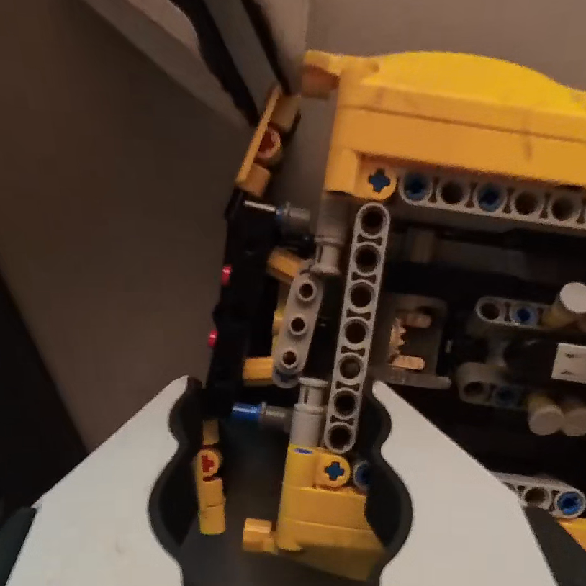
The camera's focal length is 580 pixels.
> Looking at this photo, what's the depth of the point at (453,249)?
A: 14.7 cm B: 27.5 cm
A: 14.7 cm
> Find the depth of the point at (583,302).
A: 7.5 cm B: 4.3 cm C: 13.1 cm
C: 13.1 cm
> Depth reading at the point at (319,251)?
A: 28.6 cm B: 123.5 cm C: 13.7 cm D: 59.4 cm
C: 13.7 cm
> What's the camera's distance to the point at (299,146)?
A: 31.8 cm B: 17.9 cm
B: 17.9 cm
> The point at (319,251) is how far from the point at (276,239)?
1.5 cm
